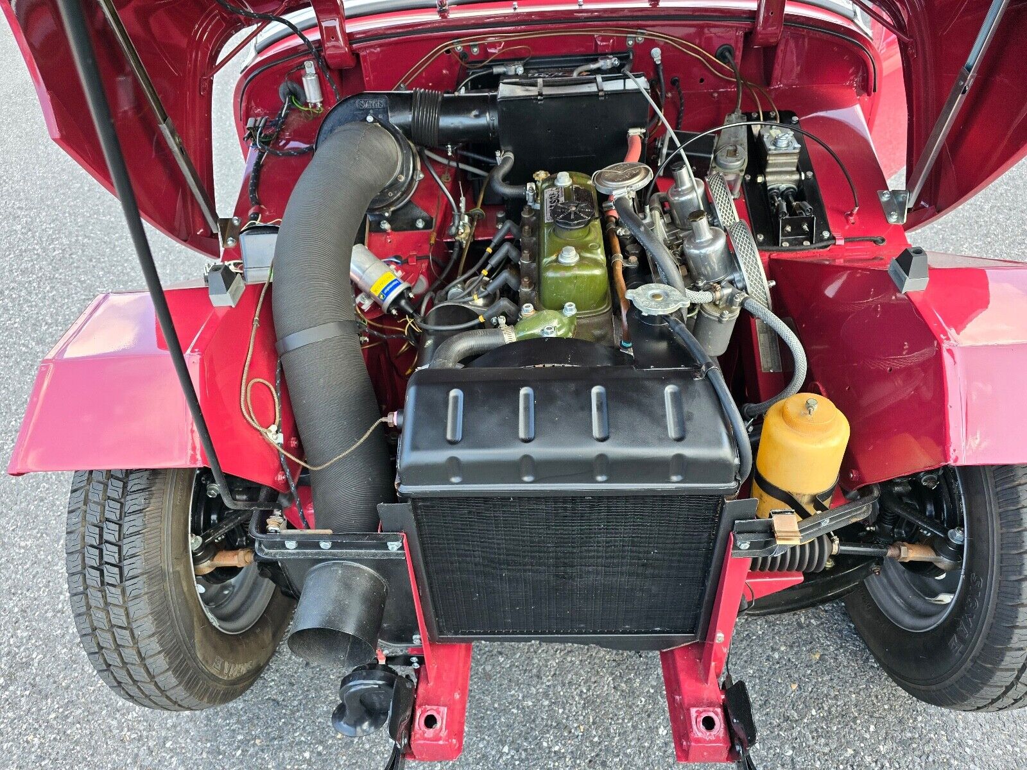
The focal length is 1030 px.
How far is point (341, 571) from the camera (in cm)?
122.8
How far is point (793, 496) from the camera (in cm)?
130.6
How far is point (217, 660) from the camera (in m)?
1.484
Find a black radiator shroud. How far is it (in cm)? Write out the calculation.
Position in the image: (567, 501)
Edges: (379, 507), (752, 513)
Span in pixels = √((752 - 379)² + (513 - 507)²) = 373 px
Real span ≈ 43.0 cm
Depth = focal length × real span / span in pixels = 1030 × 43.0 / 373 = 118.7 cm
